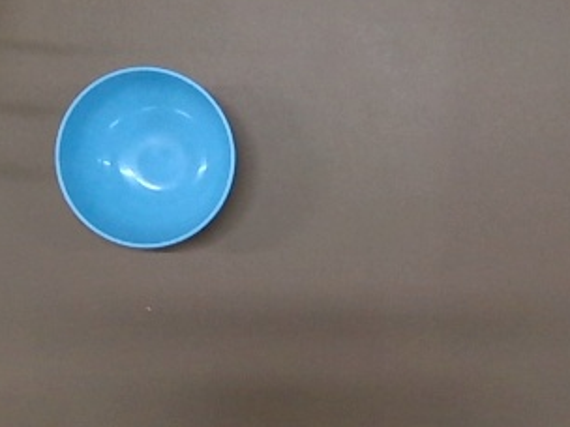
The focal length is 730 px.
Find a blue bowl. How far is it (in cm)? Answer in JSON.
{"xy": [145, 147], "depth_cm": 57.3}
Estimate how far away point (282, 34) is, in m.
0.577
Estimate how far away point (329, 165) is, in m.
0.581
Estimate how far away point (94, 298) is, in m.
0.590
